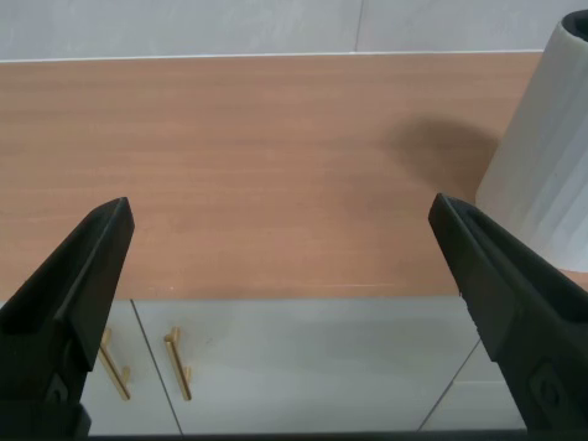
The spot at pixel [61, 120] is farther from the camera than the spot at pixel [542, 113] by twenty-four centimetres.
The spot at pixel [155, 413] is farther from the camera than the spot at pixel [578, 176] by twenty-seven centimetres.
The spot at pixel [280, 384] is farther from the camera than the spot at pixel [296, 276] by fifteen centimetres.
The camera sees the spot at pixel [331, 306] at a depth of forty centimetres.
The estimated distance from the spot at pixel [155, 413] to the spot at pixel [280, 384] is twenty-three centimetres.
